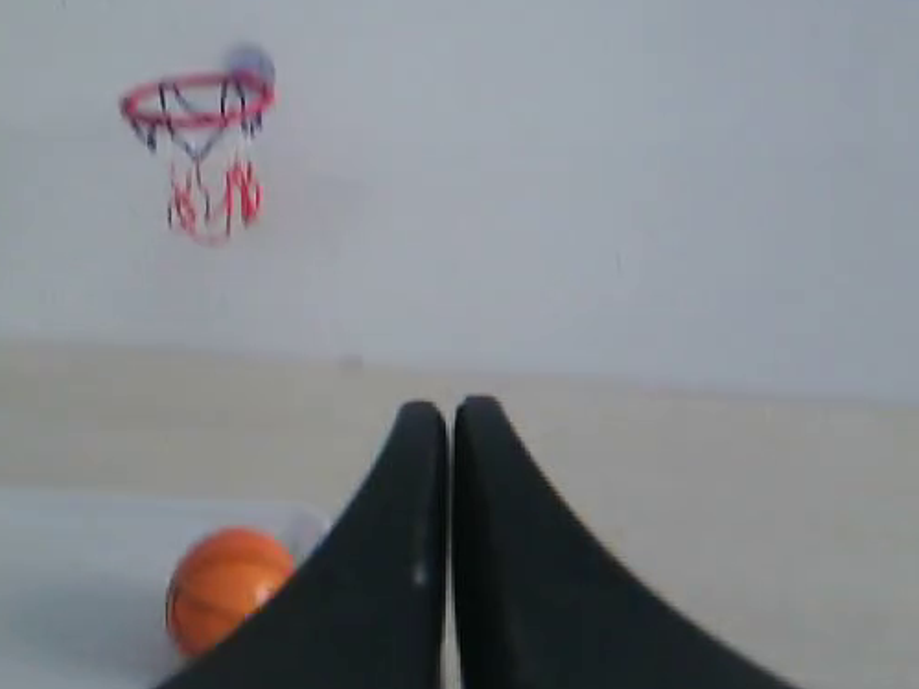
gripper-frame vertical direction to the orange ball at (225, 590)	Down
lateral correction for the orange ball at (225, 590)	Left
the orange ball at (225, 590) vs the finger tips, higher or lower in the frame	Lower
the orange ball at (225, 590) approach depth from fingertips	22.5 centimetres
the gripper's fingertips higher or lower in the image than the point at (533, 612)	Higher
